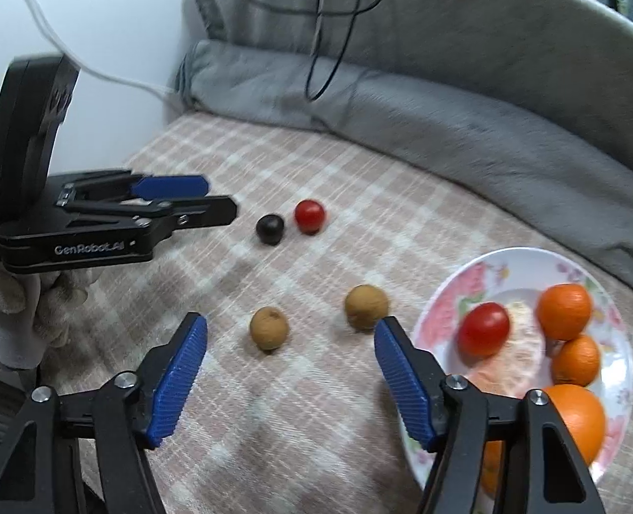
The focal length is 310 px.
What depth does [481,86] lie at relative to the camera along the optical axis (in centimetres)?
22.2

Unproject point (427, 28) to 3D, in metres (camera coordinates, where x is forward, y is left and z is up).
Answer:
(0.209, -0.107, 0.204)

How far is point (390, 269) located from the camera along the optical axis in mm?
223

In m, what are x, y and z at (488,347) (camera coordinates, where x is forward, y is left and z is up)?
(0.149, -0.098, -0.051)

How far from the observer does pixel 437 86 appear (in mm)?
236

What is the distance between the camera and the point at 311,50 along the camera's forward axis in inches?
11.99

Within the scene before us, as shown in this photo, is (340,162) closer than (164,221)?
No

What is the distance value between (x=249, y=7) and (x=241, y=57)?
0.242 feet

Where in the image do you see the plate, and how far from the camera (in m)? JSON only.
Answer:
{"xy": [445, 295], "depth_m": 0.171}

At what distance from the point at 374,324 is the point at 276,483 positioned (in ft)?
0.381

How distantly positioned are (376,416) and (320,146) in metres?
0.257

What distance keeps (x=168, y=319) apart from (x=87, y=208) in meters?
0.117

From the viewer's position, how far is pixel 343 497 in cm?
13.7

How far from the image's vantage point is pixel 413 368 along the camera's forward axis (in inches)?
3.47

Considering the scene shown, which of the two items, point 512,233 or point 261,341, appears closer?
point 261,341

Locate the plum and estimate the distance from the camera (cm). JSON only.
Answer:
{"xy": [270, 228], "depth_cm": 23.6}

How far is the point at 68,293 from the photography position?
141mm

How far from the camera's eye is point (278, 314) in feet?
0.632

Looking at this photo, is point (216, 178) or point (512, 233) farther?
point (216, 178)
